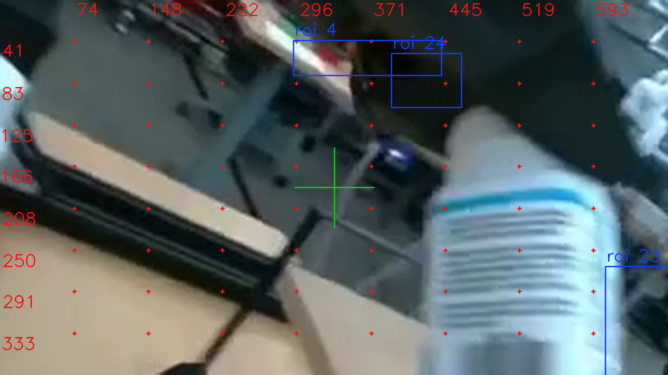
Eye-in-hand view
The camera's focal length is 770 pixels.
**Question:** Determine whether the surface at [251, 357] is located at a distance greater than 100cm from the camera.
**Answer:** No

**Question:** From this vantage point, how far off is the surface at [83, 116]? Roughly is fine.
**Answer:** 293cm

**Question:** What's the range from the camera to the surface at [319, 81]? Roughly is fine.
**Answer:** 243cm

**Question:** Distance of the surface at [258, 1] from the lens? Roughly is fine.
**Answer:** 267cm

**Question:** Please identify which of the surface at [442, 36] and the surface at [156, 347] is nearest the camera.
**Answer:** The surface at [442, 36]

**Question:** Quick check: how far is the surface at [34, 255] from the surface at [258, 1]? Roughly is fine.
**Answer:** 225cm

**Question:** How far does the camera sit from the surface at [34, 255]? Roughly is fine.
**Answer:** 52cm

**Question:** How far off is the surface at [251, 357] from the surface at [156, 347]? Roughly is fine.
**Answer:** 9cm

